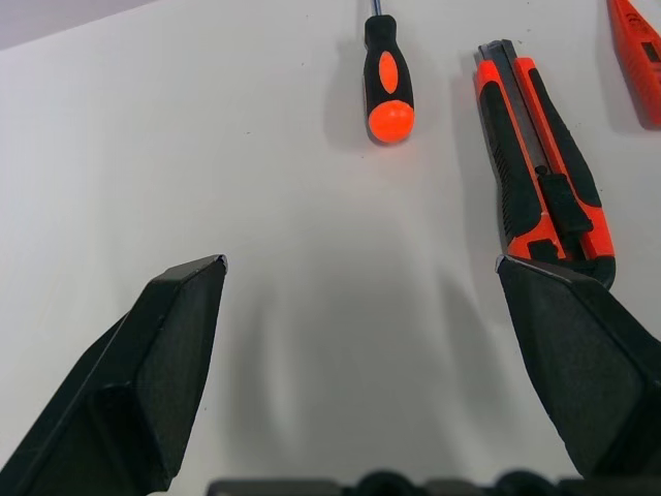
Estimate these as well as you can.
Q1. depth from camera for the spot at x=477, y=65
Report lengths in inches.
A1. 8

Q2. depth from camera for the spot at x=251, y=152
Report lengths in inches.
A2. 8

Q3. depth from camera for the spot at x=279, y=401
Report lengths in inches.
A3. 6

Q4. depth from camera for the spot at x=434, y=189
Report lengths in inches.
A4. 7

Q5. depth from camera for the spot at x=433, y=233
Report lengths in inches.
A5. 7

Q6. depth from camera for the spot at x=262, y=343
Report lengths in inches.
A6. 6

